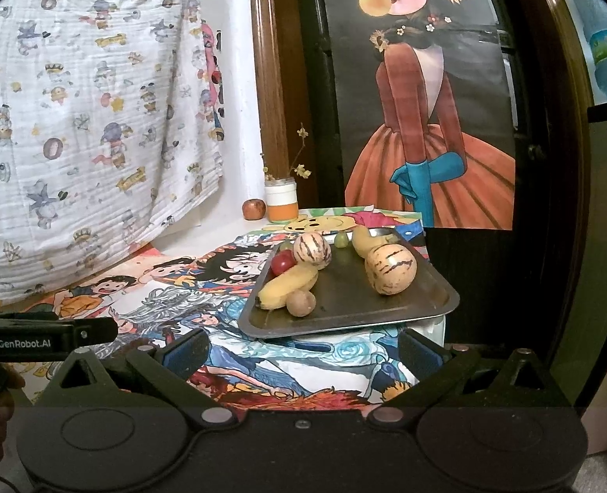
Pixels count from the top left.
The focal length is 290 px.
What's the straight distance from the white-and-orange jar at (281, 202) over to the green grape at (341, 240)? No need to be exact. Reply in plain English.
Around 12 inches.
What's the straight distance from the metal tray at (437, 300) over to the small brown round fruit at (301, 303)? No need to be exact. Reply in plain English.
Around 5 inches.
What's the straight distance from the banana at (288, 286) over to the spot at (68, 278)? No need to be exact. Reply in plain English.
Around 14 inches.
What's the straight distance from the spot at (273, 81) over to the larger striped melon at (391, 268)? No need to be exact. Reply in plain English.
Around 28 inches.
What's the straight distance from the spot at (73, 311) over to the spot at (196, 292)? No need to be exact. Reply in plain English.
Around 7 inches.
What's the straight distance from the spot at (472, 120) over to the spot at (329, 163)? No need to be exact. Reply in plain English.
Around 20 inches.
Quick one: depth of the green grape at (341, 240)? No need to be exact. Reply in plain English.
18 inches, roughly.
